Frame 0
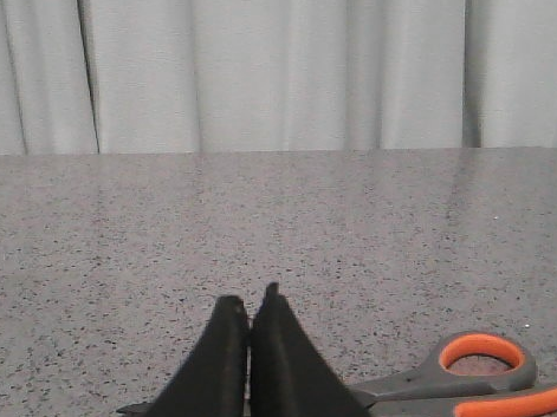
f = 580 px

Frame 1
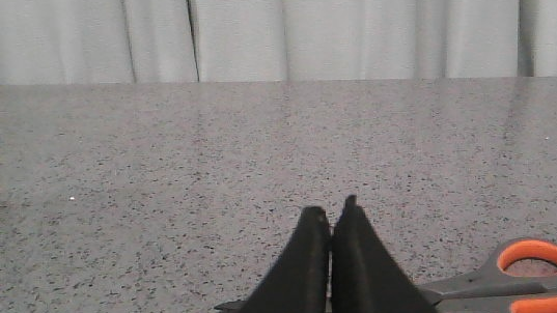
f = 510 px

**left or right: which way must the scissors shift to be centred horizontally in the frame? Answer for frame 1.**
left

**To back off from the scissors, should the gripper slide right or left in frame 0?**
left

